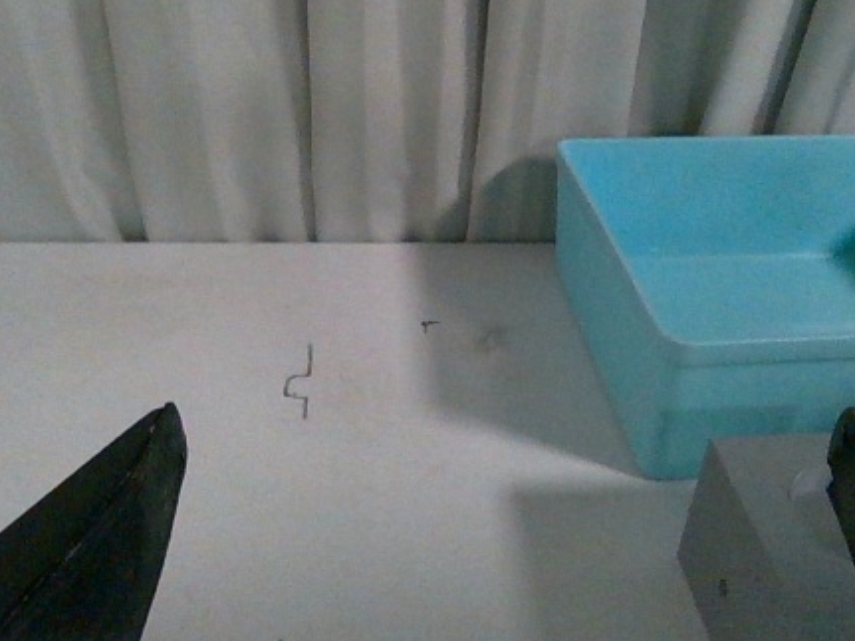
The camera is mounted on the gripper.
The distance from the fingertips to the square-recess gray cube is 25.5 centimetres.
